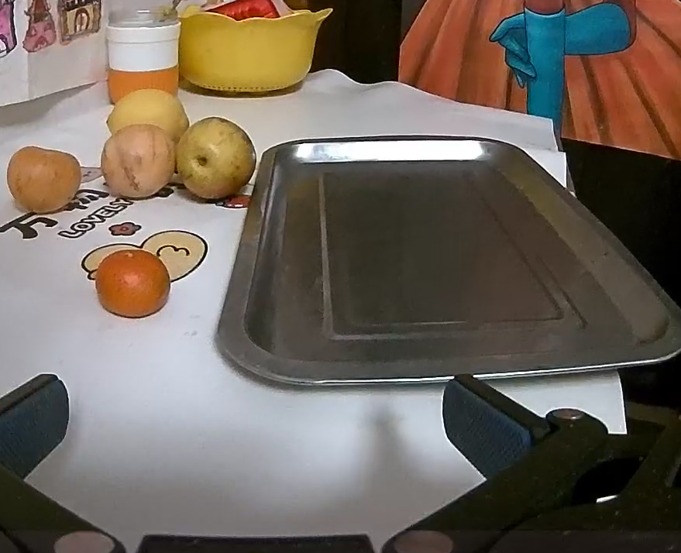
Say the depth of point (x=554, y=170).
(A) 873 millimeters
(B) 480 millimeters
(B) 480 millimeters
Give me the depth of point (x=70, y=60).
(A) 868 millimeters
(B) 1449 millimeters
(C) 520 millimeters
(D) 312 millimeters
(C) 520 millimeters
Which of point (x=476, y=118) and point (x=603, y=174) is at the greater distance from the camera?
(A) point (x=476, y=118)
(B) point (x=603, y=174)
(B) point (x=603, y=174)
What distance separates point (x=325, y=228) from point (x=239, y=256)?
(A) 244 millimeters
(B) 76 millimeters
(C) 136 millimeters
(B) 76 millimeters
Range to point (x=325, y=228)?
(A) 217 millimeters
(B) 346 millimeters
(C) 86 millimeters
(D) 136 millimeters
(B) 346 millimeters
What's the depth to point (x=239, y=256)?
(A) 1085 millimeters
(B) 286 millimeters
(C) 2115 millimeters
(D) 557 millimeters
(B) 286 millimeters
For the log: distance between point (x=476, y=118) and point (x=554, y=170)?
(A) 200 millimeters
(B) 134 millimeters
(A) 200 millimeters
